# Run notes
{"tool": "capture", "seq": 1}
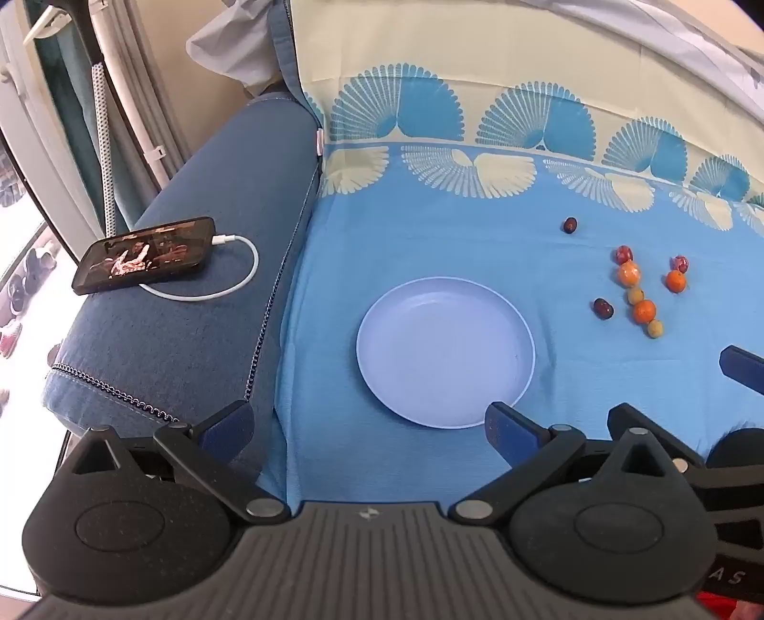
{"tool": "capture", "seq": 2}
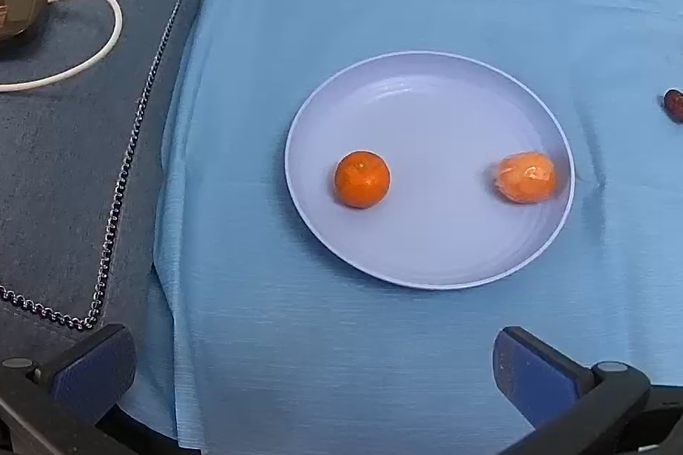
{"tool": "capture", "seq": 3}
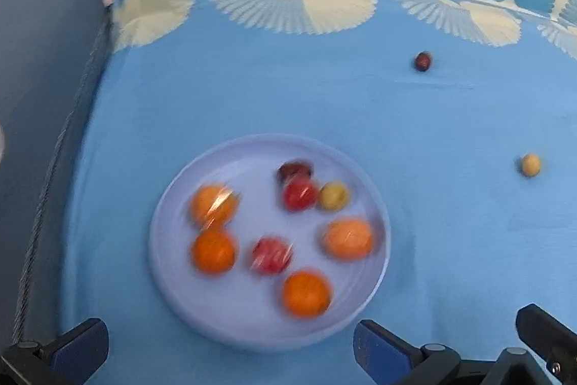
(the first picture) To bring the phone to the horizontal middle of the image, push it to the right.
